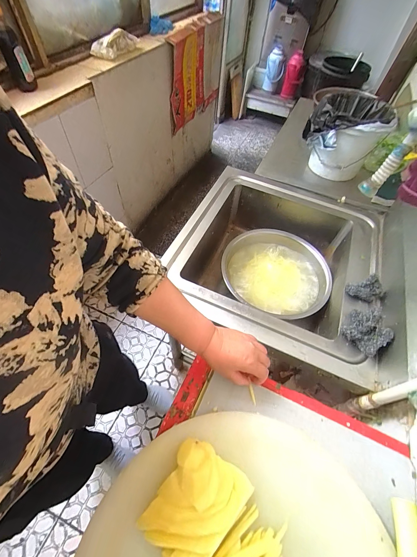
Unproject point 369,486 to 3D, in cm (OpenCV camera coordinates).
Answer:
(24.7, 31.8, 38.6)

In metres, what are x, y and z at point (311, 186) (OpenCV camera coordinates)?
(0.374, -0.332, 0.910)

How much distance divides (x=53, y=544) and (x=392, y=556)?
3.710 feet

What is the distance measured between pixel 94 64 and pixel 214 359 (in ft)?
4.257

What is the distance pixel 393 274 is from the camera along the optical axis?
26.32 inches

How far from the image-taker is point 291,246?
0.915m

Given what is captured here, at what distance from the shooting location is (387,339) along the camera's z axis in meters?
0.530

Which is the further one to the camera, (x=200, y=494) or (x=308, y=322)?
(x=308, y=322)

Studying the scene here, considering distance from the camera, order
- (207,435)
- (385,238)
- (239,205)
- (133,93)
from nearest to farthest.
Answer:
(207,435)
(385,238)
(239,205)
(133,93)

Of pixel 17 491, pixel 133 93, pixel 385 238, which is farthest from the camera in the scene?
pixel 133 93

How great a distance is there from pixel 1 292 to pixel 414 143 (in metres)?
0.682

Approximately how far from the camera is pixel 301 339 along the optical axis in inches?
22.69

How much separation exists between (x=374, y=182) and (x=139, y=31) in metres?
1.494

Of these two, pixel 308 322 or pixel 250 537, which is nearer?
pixel 250 537

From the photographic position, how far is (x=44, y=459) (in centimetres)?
27.4

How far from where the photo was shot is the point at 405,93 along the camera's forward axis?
156.3cm

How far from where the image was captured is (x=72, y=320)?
0.241 m

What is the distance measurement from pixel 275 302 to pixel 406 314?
1.134 feet

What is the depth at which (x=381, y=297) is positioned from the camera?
2.141 feet

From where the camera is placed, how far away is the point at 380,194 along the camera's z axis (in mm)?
892

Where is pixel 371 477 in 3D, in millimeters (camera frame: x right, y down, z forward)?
(254, 310, 392)

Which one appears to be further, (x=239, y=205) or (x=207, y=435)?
(x=239, y=205)

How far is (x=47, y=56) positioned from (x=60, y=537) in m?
1.771
